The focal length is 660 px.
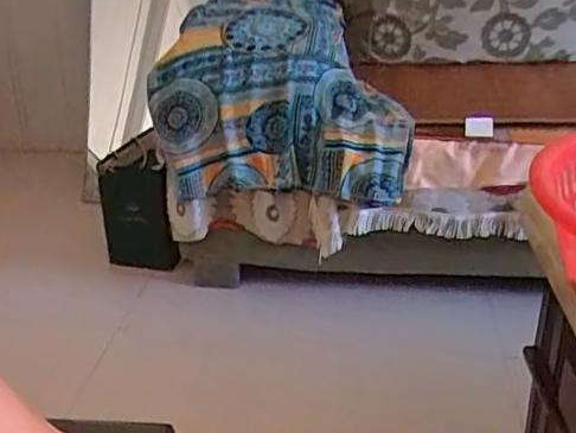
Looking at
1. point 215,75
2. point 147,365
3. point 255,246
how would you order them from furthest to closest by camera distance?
point 147,365 > point 255,246 > point 215,75

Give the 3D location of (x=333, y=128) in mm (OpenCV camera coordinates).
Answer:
(88, -170, 1287)

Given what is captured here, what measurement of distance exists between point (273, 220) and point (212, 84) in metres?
0.296

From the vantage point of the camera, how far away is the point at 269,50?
121.5 cm

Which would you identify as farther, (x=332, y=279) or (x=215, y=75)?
(x=332, y=279)

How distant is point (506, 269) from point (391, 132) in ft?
1.261

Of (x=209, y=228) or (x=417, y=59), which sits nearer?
(x=209, y=228)

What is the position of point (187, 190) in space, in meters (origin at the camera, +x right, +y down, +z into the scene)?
(-0.202, -0.052, 1.329)

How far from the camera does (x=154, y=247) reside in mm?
1536

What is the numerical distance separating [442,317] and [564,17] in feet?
2.517

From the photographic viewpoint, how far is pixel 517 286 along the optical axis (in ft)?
4.612

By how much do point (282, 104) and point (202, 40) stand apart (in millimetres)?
231

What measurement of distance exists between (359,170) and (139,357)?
936 mm

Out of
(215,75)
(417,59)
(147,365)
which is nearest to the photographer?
(215,75)

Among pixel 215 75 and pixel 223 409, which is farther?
pixel 223 409

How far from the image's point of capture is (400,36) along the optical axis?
1.504 meters

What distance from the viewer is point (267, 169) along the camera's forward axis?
4.187 feet

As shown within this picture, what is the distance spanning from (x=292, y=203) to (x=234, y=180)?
12.9cm

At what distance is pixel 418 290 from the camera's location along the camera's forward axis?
1.488 m

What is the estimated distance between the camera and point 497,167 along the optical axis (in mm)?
1215

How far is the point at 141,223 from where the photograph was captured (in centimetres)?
153.5

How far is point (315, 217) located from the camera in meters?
1.318

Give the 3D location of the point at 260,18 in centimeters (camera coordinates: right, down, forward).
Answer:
(-5.4, -38.1, 127.1)
